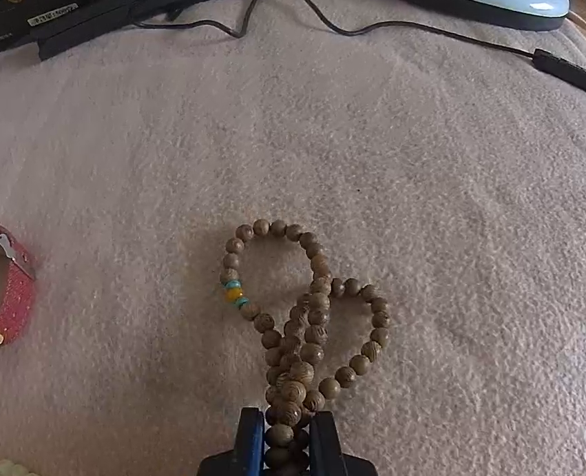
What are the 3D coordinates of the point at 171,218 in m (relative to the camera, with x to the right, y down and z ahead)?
(-0.051, -0.009, 0.174)

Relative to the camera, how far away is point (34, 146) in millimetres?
205

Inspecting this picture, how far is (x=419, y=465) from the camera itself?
0.12m

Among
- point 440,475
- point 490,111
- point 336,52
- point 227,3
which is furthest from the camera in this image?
point 227,3

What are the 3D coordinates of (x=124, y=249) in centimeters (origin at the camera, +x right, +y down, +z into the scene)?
(-6.9, 0.3, 16.6)

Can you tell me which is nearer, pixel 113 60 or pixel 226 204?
pixel 226 204

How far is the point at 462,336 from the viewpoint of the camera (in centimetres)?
14.5

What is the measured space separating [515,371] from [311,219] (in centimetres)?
10.0

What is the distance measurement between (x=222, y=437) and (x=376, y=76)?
20.0 cm

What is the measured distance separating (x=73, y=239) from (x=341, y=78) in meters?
0.16

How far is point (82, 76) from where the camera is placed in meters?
0.24

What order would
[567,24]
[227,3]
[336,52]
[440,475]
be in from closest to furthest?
[440,475], [336,52], [227,3], [567,24]

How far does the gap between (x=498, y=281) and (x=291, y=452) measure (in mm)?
108

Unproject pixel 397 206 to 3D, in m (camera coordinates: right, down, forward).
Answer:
(0.044, -0.014, 0.176)

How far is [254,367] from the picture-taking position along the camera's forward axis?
139 mm

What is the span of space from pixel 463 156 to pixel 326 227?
8.3 cm

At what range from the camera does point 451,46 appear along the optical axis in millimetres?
253

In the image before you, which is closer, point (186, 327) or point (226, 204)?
point (186, 327)

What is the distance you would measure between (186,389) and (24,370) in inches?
2.75

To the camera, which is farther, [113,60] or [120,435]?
[113,60]

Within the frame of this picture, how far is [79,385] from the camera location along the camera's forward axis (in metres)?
0.13

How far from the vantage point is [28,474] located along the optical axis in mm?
113

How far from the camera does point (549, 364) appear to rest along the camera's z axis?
138mm
